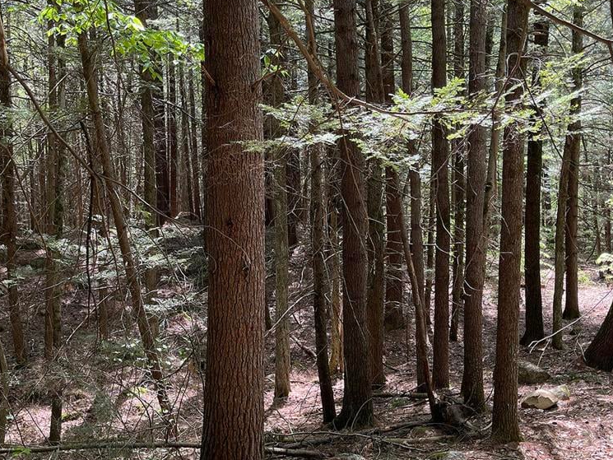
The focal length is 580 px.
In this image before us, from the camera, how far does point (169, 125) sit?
71.0 feet

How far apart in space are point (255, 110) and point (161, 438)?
156 inches

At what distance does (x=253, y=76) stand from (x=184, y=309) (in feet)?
9.20

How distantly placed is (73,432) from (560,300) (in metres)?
10.4

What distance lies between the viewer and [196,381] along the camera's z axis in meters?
10.9

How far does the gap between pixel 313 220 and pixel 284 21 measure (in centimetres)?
723

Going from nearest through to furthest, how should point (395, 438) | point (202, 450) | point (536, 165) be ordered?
point (202, 450) → point (395, 438) → point (536, 165)

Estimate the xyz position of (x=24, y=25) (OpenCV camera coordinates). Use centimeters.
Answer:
(-565, -409, 1181)

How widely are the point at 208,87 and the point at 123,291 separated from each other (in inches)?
164

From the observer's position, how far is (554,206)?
2258 centimetres

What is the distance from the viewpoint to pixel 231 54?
4.72 meters

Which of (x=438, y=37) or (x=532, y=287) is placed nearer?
(x=438, y=37)

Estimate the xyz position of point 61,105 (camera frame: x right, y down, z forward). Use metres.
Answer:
(-3.66, -1.86, 8.79)

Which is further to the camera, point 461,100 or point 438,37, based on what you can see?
point 438,37

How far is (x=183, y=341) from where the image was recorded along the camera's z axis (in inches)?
295

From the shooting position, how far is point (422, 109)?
5.13 metres

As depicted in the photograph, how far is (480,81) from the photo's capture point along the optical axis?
9.91m

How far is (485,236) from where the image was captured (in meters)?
7.44

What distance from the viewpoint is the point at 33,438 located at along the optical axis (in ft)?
31.7

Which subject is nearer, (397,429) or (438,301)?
(397,429)

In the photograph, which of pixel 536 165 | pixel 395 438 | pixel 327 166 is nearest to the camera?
pixel 395 438

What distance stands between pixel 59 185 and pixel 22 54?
3.51 meters

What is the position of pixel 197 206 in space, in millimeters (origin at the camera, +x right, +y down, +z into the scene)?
(-4599, -1004, 24658)
